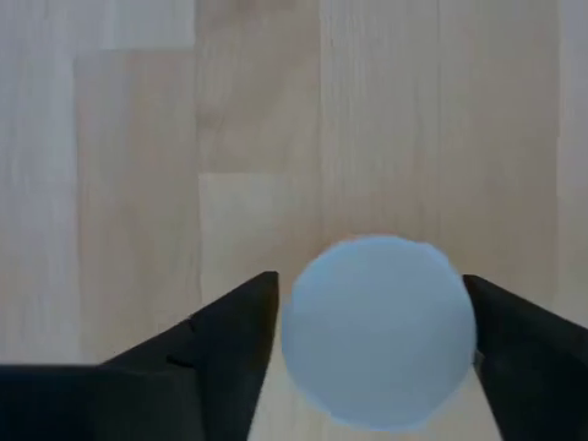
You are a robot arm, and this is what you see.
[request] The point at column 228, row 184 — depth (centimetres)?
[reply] Around 15.9 centimetres.
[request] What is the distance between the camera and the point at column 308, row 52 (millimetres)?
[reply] The point at column 308, row 52 sits about 155 millimetres away.
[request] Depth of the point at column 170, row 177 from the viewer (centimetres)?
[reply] It's roughly 16.1 centimetres from the lens.
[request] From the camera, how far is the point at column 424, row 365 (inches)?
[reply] I'd estimate 3.5 inches.
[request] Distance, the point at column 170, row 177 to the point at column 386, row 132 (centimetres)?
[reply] It's about 8.6 centimetres.
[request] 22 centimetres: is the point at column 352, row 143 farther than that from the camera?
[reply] No
